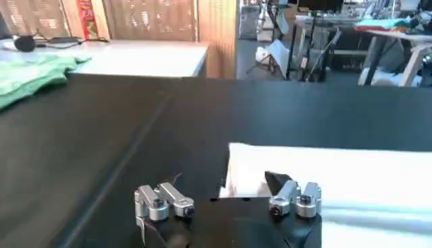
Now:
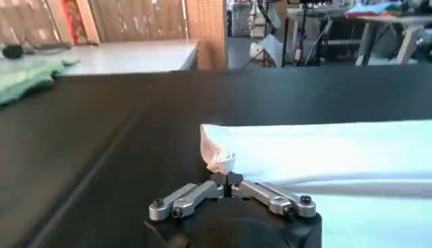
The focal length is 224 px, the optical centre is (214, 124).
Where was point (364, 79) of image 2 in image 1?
[372, 100]
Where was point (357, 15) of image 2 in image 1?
[366, 28]
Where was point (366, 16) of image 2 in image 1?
[375, 30]
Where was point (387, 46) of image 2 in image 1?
[393, 61]
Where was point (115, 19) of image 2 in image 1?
[126, 16]
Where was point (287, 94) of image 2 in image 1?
[297, 111]
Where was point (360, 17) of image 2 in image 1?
[369, 30]
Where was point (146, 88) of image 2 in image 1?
[158, 94]
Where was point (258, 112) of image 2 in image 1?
[268, 129]
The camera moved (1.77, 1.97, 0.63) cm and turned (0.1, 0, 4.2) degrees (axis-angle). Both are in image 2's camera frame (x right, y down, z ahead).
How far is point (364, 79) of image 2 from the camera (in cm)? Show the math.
In image 1: (372, 100)
Lens distortion: small
Corrected for the turn = (372, 100) rotated by (-0.1, 0, -4.2) degrees = (370, 89)
Parallax in y = 89 − 79 = 10 px
Pixels from centre = 89 − 124 = -35 px
Depth = (focal length × move down − pixels from centre × move ahead) ÷ parallax = (224 × 1.97 − (-35) × 0.63) ÷ 10 = (441.28 − (-22.05)) ÷ 10 = 463.33 ÷ 10 = 46.3 cm
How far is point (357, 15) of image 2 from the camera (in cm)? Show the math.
In image 1: (366, 28)
Lens distortion: small
Corrected for the turn = (366, 28) rotated by (-0.1, 0, -4.2) degrees = (358, 18)
Parallax in y = 18 − 15 = 3 px, too small to triangulate
Depth ≈ 172.9 cm
